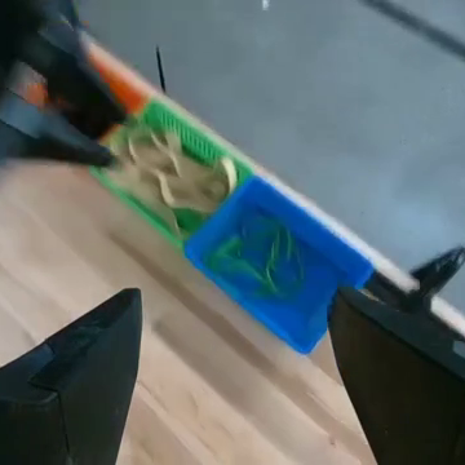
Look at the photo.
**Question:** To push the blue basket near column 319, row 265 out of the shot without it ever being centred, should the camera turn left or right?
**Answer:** Left

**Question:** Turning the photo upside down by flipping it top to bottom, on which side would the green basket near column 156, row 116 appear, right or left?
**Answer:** Left

